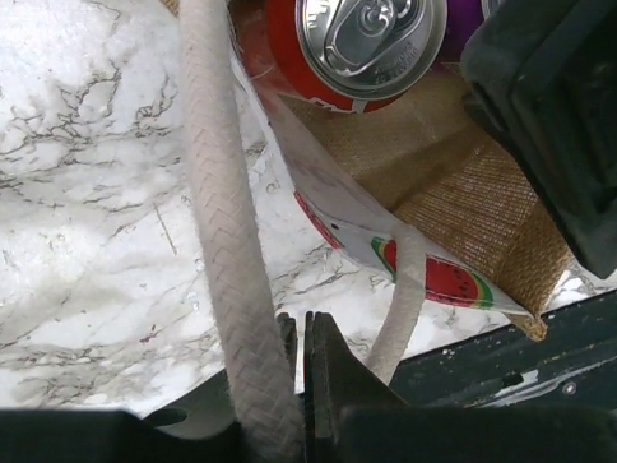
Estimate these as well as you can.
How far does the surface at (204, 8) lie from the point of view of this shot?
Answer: 9.6 centimeters
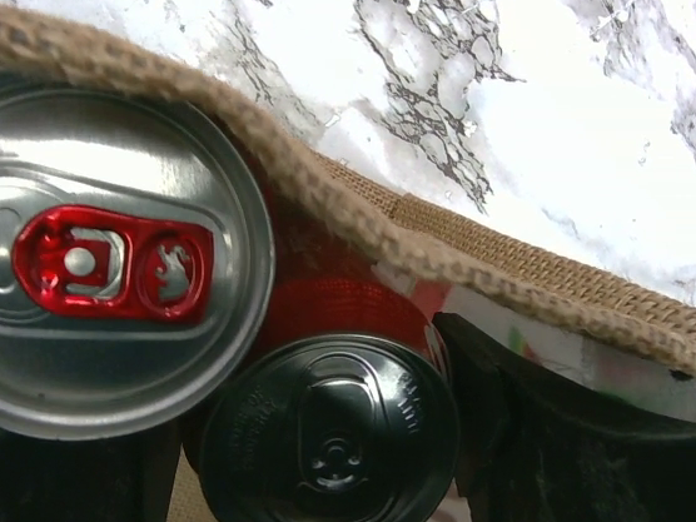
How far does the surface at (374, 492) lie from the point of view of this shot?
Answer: 10.1 centimeters
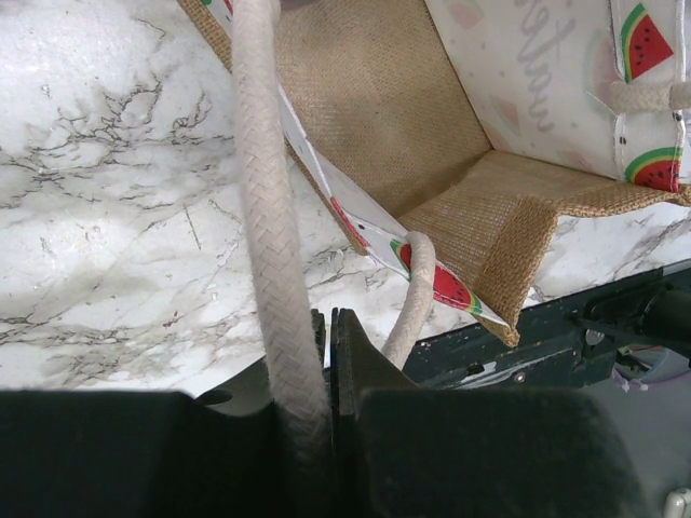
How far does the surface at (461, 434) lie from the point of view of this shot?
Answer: 3.2 centimeters
